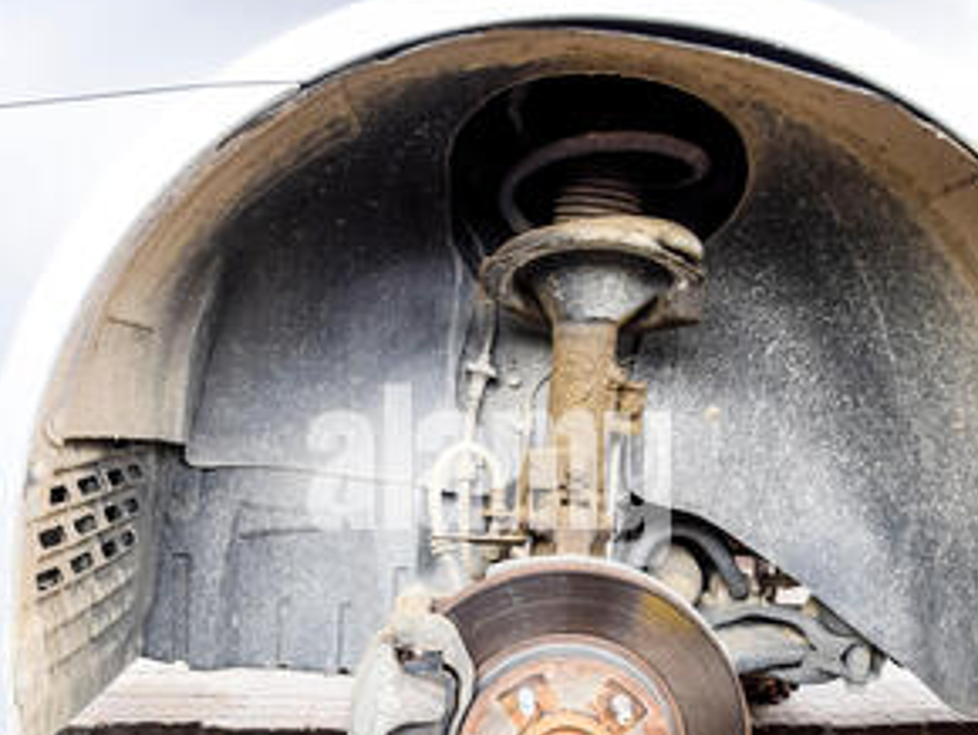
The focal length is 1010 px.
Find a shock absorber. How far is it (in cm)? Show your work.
Position in the image: (595, 311)
Edge pixels: (561, 551), (618, 133)
Span in the image = √((618 - 561)² + (551 - 133)²) = 422 px
True span ≈ 33.5 cm
Distance from the camera = focal length × true span / span in the image = 1010 × 33.5 / 422 = 80.2 cm
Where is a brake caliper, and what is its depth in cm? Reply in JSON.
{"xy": [409, 733], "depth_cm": 70.8}
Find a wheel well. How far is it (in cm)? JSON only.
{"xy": [777, 109], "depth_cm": 73.5}
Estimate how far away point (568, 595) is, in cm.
74.5
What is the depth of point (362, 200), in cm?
83.9
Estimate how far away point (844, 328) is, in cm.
85.3
